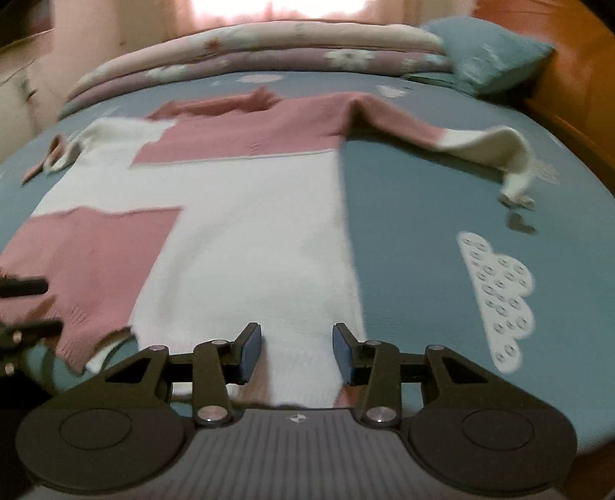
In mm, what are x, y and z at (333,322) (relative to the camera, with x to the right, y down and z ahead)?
(20, 35, 173)

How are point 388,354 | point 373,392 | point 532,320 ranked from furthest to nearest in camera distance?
point 532,320 > point 388,354 > point 373,392

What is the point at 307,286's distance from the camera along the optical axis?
0.628 ft

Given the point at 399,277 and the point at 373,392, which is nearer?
the point at 373,392

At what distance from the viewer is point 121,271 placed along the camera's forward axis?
0.656 feet

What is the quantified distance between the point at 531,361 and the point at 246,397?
0.196 meters

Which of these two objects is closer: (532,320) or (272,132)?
(532,320)

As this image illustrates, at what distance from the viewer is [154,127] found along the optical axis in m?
0.430

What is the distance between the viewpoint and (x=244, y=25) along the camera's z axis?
78.3 cm

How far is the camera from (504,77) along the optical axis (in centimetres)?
59.7

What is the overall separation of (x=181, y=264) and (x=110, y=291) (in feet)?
0.208

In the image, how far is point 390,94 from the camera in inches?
23.32

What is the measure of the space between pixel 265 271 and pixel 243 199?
9.8cm

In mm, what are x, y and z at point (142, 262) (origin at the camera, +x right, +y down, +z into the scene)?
(-128, -2, 206)

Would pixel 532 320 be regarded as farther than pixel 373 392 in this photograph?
Yes

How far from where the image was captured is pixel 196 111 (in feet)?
1.546

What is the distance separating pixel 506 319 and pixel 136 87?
4.535 ft

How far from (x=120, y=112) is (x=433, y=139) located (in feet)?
2.779

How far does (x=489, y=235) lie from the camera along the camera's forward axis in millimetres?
237

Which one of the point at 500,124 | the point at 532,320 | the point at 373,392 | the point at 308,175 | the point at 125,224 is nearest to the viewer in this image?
the point at 373,392

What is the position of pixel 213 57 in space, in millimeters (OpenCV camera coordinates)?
(-336, -801, 856)

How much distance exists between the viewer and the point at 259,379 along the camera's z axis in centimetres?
14.9

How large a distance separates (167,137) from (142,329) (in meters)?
0.367
